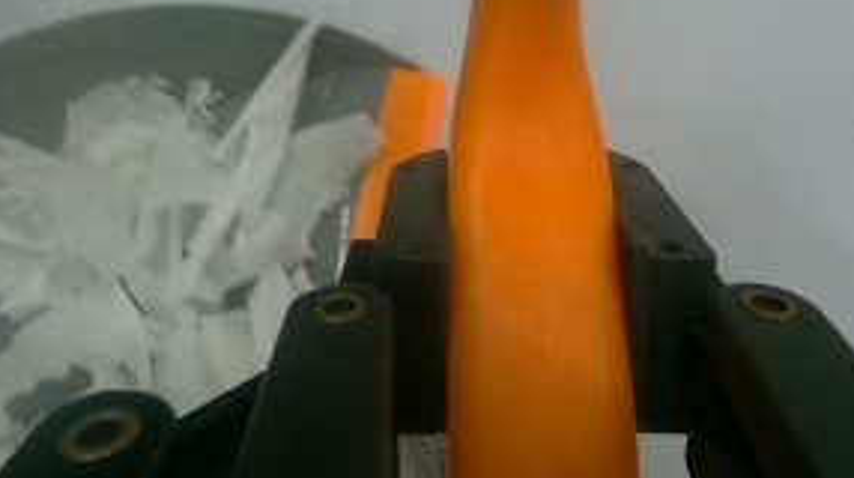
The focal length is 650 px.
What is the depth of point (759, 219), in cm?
16.0
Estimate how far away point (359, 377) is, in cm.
6.0
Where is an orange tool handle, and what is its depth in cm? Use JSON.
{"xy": [541, 422], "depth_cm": 7.1}
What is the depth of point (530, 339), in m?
0.075
